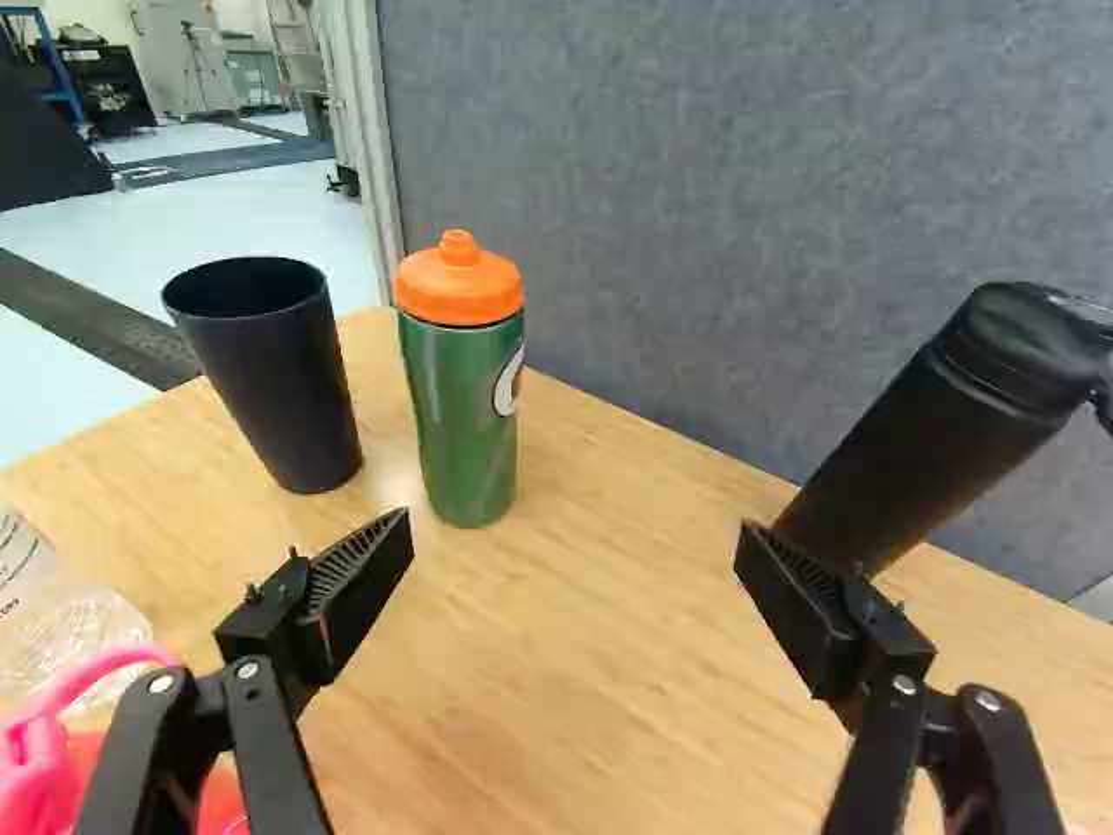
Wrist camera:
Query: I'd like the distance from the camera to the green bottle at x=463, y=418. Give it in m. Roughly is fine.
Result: 0.26 metres
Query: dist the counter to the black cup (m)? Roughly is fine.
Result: 0.29 metres
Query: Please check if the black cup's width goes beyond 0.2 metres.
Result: nope
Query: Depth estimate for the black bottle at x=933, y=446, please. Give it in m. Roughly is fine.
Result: 0.22 metres
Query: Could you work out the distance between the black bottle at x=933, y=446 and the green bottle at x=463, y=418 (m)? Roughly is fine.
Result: 0.27 metres
